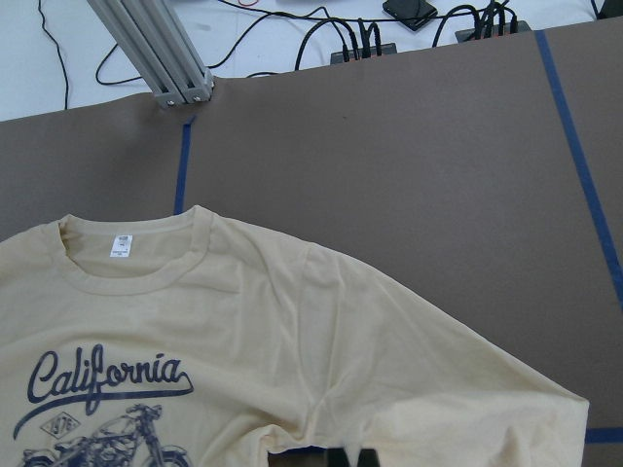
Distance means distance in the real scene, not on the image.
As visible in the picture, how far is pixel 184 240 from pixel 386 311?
0.218 meters

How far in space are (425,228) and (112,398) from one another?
1.067ft

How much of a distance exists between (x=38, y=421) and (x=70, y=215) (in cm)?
21.5

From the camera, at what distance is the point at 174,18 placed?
0.451 meters

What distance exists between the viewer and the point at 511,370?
0.352 m

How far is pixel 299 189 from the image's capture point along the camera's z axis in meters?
0.462

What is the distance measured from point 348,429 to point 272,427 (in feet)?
0.205

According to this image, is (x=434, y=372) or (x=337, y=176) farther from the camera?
(x=337, y=176)

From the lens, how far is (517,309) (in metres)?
0.371

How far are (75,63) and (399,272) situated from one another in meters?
0.710

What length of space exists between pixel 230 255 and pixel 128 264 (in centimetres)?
11.1

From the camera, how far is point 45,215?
1.697ft

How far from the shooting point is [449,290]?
0.389m

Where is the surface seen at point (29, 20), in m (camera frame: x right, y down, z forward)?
(-0.552, -0.412, 0.872)

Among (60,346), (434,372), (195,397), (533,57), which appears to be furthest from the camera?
(533,57)

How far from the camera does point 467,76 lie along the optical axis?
18.87 inches

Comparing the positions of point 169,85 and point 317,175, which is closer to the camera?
point 317,175

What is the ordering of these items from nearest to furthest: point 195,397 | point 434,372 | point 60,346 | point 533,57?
point 434,372, point 195,397, point 60,346, point 533,57

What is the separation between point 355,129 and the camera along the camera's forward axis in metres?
0.479

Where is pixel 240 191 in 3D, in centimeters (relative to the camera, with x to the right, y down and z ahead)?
(-7.6, -4.3, 47.6)

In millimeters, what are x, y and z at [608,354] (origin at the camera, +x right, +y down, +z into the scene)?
(227, 94, 344)

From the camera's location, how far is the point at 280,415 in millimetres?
372
